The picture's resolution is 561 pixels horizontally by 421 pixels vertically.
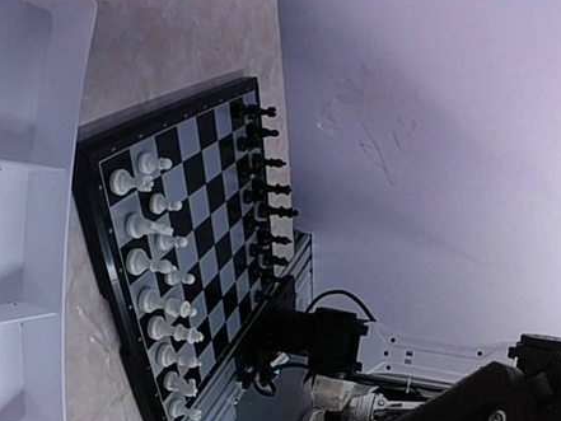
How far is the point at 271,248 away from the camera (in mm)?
569

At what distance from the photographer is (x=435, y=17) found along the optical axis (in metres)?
0.581

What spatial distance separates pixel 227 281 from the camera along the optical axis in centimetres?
46.6

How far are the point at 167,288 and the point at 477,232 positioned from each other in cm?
53.3

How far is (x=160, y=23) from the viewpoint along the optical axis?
0.345 m

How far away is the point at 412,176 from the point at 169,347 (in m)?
0.484

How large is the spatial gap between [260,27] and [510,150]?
405 millimetres

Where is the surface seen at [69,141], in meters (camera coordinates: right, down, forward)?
(-0.114, -0.039, 0.225)

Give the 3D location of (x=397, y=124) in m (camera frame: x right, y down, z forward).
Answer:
(0.180, -0.133, 0.668)

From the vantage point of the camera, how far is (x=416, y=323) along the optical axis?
2.632ft

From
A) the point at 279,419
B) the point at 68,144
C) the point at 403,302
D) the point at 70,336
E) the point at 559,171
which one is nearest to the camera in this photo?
the point at 68,144

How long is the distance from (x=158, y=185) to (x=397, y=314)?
0.606 meters

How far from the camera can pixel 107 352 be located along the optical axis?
1.038 ft

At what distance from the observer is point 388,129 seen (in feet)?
2.222

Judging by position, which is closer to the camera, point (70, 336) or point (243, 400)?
point (70, 336)

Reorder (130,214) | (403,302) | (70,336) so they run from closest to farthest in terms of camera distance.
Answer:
(70,336) < (130,214) < (403,302)

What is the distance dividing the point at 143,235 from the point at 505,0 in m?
0.566

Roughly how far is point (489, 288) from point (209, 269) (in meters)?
0.529

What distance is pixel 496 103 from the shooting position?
59.9cm

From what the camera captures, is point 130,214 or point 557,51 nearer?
point 130,214

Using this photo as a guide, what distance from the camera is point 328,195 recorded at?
760 millimetres

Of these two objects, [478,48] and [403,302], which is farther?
[403,302]

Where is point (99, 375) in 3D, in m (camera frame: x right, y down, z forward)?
(-0.136, 0.126, 0.307)
